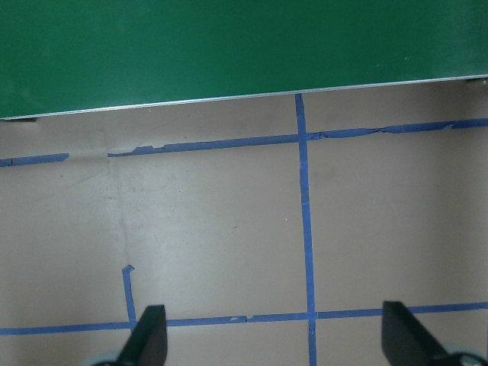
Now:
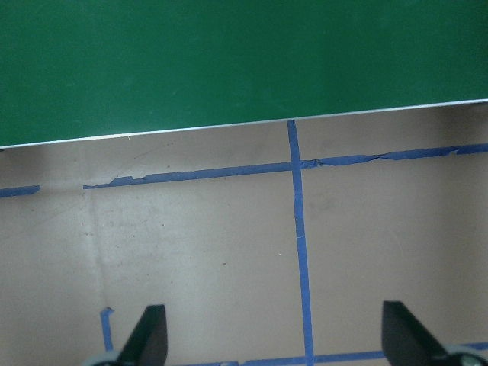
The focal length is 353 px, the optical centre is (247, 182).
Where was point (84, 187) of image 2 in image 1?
[108, 155]
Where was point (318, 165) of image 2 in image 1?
[323, 137]
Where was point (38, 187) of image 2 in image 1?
[67, 154]
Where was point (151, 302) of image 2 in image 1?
[168, 261]
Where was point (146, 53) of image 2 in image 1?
[168, 30]
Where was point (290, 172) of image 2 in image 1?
[296, 144]
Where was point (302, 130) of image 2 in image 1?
[308, 104]
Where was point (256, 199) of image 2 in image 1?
[265, 168]
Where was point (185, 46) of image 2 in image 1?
[204, 24]
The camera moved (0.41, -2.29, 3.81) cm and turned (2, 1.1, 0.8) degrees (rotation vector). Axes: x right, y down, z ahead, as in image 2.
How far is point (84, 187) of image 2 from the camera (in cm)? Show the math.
In image 1: (108, 155)
Lens distortion: small
With the camera's turn undone = (108, 155) rotated by (-2, -1.1, -0.8) degrees = (100, 169)
Shift in y = 169 - 187 = -18 px
Pixels from centre = 169 - 182 = -13 px
Depth = (focal length * move down - pixels from centre * move ahead) / shift = (353 * (-2.29) - (-13) * 3.81) / (-18) = (-808.37 - (-49.53)) / (-18) = -758.84 / (-18) = 42.2 cm
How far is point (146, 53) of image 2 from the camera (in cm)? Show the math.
In image 1: (168, 30)
Lens distortion: small
With the camera's turn undone = (168, 30) rotated by (-2, -1.1, -0.8) degrees = (160, 45)
Shift in x = 160 - 146 = 14 px
Pixels from centre = 160 - 247 = -87 px
Depth = (focal length * move right - pixels from centre * move ahead) / shift = (353 * 0.41 - (-87) * 3.81) / 14 = (144.73 - (-331.47)) / 14 = 476.2 / 14 = 34.0 cm
